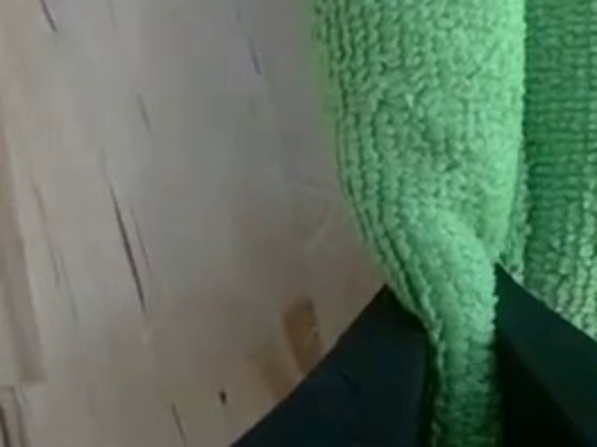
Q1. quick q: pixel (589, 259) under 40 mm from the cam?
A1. No

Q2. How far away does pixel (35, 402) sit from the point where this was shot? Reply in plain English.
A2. Pixel (35, 402) appears at a camera distance of 105 mm.

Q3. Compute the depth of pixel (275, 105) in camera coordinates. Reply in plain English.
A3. From where the picture was taken, pixel (275, 105) is about 99 mm away.

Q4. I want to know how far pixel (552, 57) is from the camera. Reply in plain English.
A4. The picture puts pixel (552, 57) at a depth of 95 mm.

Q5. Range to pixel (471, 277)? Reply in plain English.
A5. By my estimate, pixel (471, 277) is 84 mm from the camera.

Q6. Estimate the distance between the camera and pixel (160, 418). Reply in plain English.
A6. The z-distance from the camera to pixel (160, 418) is 102 mm.

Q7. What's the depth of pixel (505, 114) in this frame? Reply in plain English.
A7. Along the camera's viewing axis, pixel (505, 114) is 91 mm out.

